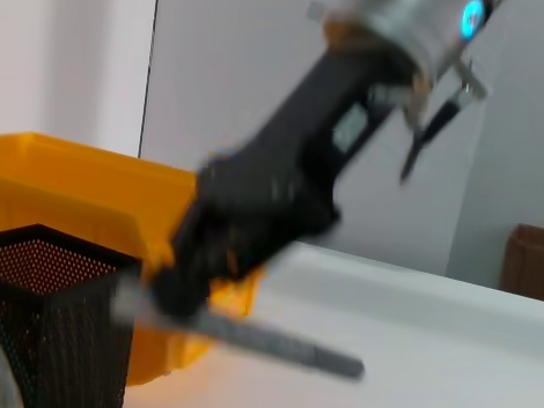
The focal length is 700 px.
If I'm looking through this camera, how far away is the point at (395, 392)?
approx. 0.502 m
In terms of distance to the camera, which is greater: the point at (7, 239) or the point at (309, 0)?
the point at (309, 0)
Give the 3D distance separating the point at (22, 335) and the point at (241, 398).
approx. 0.190 m
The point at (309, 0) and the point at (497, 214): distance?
approx. 2.428 m
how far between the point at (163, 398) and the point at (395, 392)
approx. 0.168 m
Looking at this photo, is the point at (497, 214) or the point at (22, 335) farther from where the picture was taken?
the point at (497, 214)
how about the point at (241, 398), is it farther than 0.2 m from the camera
yep
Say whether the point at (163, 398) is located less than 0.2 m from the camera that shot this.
nope
